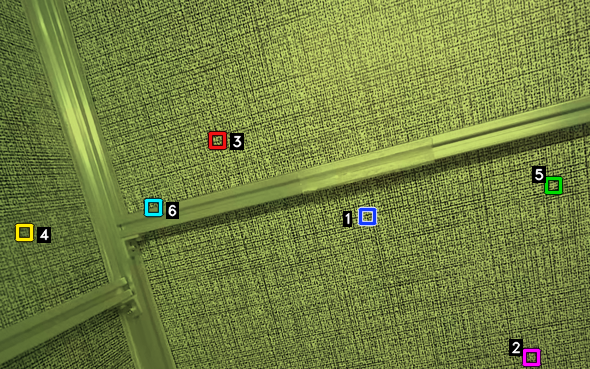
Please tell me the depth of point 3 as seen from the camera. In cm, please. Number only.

57.8

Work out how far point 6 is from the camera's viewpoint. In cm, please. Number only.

60.2

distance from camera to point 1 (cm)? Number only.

54.7

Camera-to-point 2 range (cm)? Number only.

50.7

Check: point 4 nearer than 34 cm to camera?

No

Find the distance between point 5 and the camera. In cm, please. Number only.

50.1

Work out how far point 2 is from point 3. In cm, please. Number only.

55.1

